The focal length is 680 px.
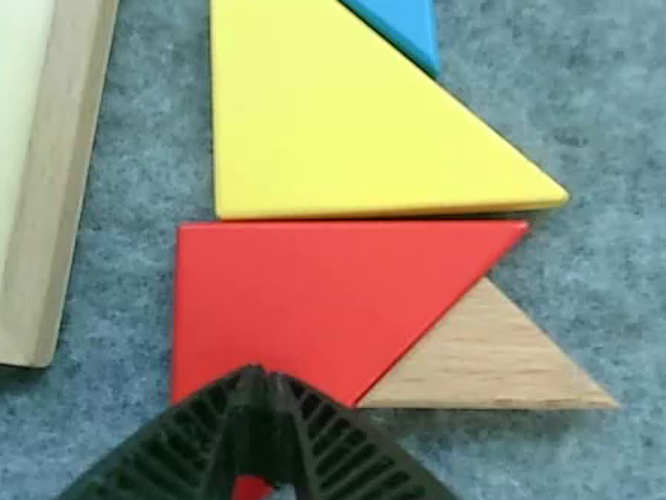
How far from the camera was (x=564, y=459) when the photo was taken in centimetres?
13.2

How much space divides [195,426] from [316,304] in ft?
0.12

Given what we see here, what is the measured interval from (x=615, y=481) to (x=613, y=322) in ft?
0.10

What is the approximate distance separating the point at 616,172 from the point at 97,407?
4.52 inches

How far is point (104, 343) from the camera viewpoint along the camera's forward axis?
0.14 metres

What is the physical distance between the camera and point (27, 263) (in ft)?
0.45

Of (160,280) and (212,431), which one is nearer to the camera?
(212,431)

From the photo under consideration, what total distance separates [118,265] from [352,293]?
0.05 m

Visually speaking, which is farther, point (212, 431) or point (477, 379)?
point (477, 379)

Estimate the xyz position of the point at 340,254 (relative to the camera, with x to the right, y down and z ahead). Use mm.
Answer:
(1, 1, 133)

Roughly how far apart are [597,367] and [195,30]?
0.11m

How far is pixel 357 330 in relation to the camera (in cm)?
13.1

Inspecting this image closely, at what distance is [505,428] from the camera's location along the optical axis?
134 millimetres

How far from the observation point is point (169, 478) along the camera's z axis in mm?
92

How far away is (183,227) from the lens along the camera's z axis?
0.13m

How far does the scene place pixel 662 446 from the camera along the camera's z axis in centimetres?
13.2

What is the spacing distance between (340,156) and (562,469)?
7.4 cm

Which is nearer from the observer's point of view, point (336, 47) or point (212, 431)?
point (212, 431)

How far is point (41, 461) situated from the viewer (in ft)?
0.43

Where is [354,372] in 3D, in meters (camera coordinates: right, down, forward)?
(0.004, 0.023, 0.129)

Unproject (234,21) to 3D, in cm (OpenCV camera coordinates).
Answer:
(-2.0, -4.7, 14.1)
